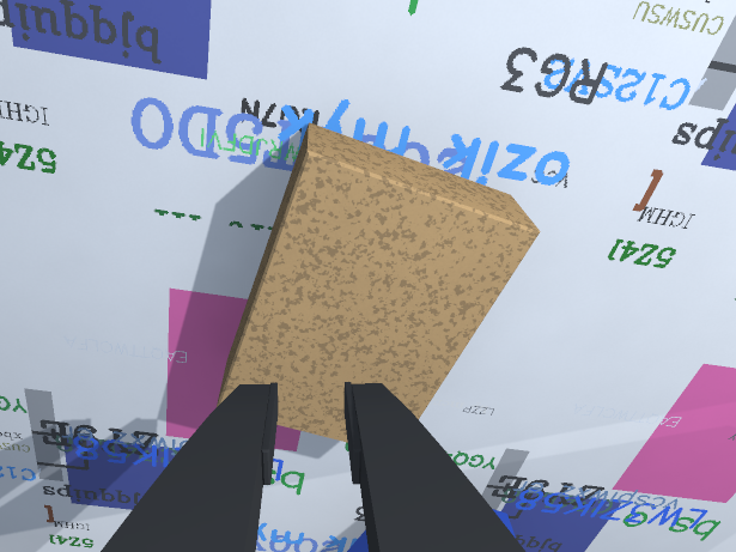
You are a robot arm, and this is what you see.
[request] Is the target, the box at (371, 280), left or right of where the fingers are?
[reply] right
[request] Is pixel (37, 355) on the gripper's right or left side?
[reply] left
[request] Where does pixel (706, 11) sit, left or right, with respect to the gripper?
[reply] right
